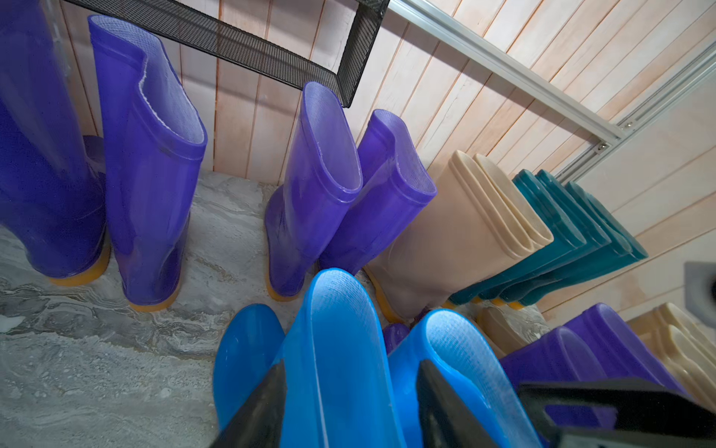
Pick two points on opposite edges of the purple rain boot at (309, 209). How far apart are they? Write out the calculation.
True size ≈ 27.1 cm
Opposite edges: (281, 300), (341, 108)
Size in pixels = √((341 − 281)² + (300 − 108)²) = 201 px
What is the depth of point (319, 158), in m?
0.215
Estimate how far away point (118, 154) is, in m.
0.241
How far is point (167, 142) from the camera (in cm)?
16.9
